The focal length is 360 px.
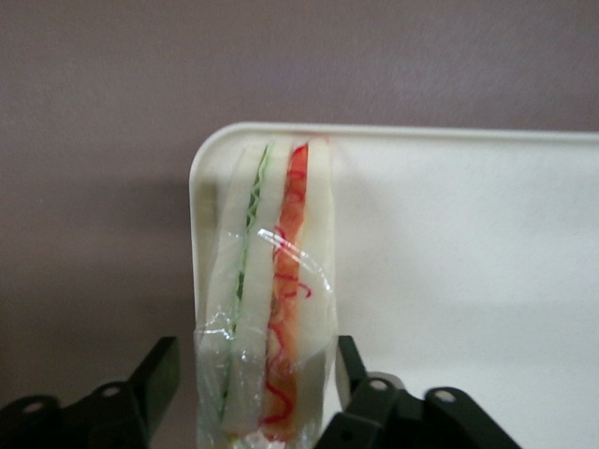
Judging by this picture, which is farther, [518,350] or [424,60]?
[518,350]

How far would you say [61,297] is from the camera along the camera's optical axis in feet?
0.807

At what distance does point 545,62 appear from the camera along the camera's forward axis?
179 millimetres

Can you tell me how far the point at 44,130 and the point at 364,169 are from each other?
19.4cm

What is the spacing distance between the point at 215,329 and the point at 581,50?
0.215 m

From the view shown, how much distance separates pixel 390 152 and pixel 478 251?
0.244 feet

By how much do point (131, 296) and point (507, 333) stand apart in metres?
0.236

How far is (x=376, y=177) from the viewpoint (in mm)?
200

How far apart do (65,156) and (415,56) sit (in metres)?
0.212

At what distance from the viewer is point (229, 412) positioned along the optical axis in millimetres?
140

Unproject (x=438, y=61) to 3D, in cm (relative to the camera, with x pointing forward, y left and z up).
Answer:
(18.5, -7.0, 8.6)

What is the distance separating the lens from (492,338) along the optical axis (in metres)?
0.213

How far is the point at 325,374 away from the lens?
153mm

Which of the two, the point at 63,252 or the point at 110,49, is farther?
the point at 63,252

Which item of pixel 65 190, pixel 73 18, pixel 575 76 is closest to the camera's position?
pixel 575 76

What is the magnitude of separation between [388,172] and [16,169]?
230mm

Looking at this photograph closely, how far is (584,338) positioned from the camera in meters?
0.207

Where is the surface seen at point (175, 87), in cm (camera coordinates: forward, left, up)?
(20.4, 7.2, 8.0)

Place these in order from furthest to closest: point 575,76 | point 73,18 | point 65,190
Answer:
point 65,190 > point 73,18 > point 575,76

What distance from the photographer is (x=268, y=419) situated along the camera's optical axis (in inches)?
5.52

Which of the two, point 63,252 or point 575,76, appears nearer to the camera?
point 575,76

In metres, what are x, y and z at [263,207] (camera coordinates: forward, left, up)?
(0.171, 0.018, 0.010)

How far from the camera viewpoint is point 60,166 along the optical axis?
224 mm
